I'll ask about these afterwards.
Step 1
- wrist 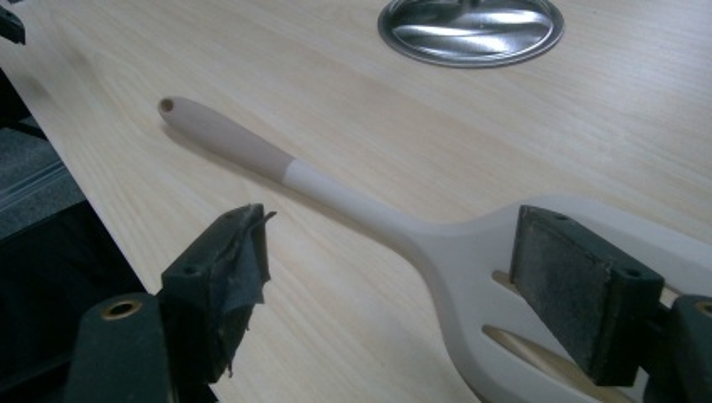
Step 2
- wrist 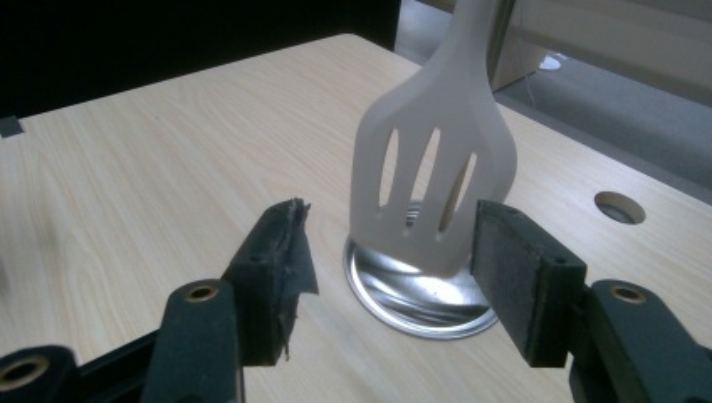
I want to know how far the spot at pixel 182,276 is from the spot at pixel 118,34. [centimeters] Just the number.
53
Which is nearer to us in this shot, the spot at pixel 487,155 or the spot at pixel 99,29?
spot at pixel 487,155
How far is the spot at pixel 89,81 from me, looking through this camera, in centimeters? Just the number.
62
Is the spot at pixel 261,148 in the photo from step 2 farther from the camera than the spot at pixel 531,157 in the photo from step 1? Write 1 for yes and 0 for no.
1
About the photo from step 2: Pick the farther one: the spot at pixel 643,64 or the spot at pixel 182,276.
spot at pixel 643,64
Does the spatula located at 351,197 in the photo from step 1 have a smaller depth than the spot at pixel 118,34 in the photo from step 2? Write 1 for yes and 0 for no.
1
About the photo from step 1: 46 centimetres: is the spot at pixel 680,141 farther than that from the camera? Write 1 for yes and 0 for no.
0
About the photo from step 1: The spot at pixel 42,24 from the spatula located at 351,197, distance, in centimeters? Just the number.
41
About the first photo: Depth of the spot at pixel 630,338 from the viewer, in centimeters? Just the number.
7
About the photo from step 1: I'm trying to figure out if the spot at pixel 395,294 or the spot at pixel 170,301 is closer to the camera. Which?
spot at pixel 170,301
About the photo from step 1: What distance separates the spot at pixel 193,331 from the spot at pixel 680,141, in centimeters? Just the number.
25
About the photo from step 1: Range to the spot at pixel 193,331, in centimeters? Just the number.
7
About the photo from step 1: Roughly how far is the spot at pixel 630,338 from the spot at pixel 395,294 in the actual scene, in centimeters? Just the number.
10
